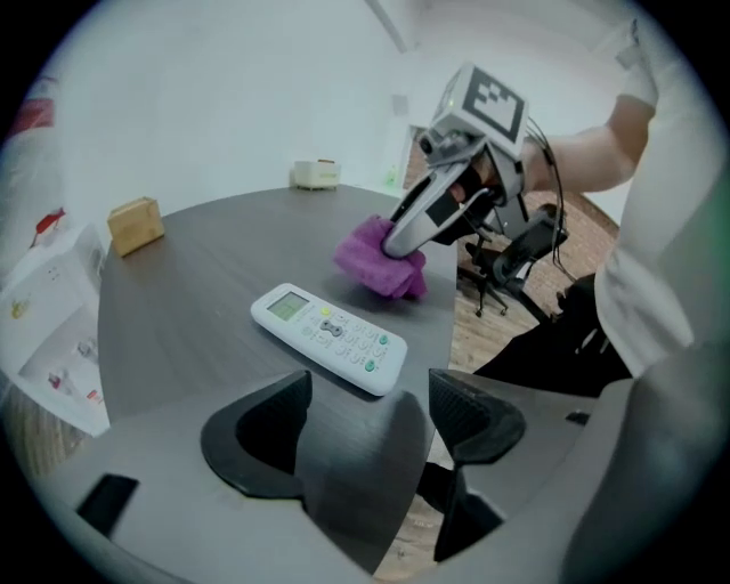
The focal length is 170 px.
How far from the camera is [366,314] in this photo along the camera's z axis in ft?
0.576

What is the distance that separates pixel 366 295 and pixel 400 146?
1.874m

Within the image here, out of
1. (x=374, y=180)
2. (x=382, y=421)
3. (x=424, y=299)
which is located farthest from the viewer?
(x=374, y=180)

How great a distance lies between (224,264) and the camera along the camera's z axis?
196 millimetres

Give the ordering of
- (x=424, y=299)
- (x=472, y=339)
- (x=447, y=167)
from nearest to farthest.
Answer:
(x=447, y=167), (x=424, y=299), (x=472, y=339)

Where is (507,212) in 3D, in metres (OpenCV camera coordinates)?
(0.133, -0.074, 0.130)

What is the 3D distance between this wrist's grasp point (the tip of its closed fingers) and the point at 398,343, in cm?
2.6

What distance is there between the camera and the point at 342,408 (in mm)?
101

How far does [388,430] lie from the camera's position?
3.69 inches

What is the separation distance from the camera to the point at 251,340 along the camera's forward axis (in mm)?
126

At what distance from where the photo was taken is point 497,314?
155.4 centimetres

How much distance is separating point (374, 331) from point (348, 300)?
64mm

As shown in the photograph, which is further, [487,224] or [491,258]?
[491,258]

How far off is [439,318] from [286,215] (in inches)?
16.17

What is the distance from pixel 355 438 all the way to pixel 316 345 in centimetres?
6.7

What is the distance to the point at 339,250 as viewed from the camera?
0.540 ft

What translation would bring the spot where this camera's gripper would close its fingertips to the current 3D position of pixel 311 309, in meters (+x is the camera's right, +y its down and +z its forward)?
(-0.055, -0.037, 0.030)

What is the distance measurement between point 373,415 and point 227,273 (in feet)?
0.747

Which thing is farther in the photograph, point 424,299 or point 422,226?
point 424,299

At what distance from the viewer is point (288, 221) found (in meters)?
0.350

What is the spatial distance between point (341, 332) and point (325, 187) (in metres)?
0.854

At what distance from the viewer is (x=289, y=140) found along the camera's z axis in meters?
0.601

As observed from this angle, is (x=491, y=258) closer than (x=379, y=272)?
No

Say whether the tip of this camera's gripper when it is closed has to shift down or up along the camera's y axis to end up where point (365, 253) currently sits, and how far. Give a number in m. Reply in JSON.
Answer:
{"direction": "up", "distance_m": 0.087}

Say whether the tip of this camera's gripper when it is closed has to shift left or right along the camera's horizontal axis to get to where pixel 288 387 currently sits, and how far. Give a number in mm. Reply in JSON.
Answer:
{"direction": "left", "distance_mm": 41}

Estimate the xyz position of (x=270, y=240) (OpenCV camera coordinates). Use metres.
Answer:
(-0.169, -0.086, 0.269)

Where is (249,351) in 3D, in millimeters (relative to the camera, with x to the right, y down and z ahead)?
(-95, 50, 118)
